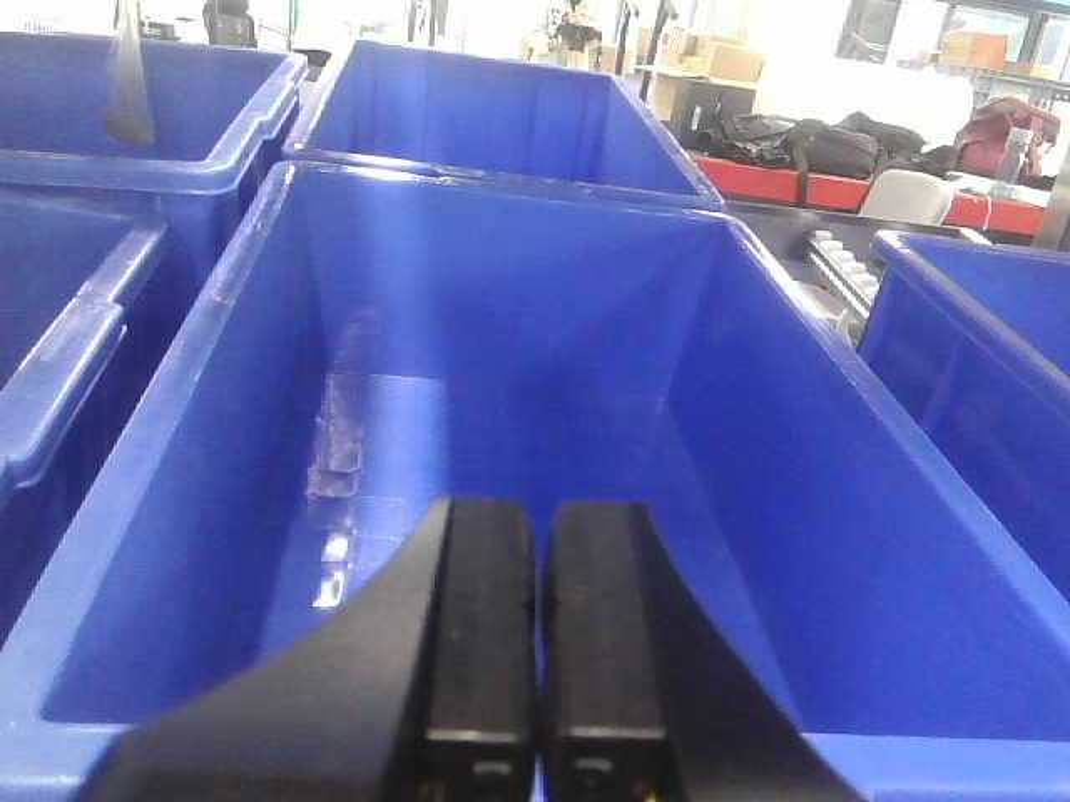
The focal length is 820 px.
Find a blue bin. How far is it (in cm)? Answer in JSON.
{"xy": [428, 112], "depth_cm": 104.8}
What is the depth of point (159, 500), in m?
0.302
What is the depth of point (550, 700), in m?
0.078
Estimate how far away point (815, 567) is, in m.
0.450
